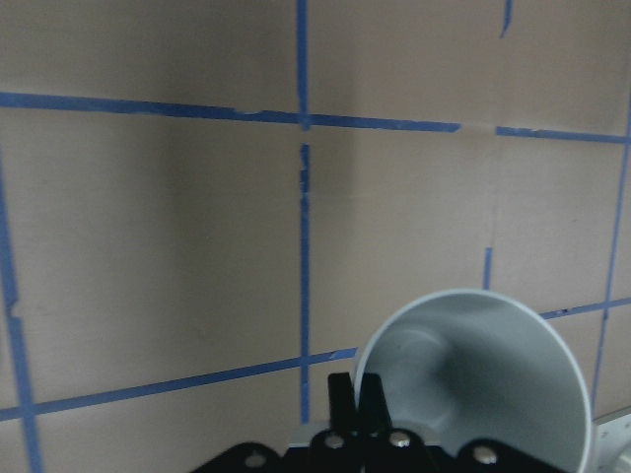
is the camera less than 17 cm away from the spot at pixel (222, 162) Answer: no
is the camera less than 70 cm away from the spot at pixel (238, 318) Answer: yes
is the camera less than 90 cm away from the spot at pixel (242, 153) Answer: yes
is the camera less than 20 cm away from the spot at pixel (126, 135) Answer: no
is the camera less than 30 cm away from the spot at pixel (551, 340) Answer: yes
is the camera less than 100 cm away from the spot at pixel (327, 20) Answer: yes
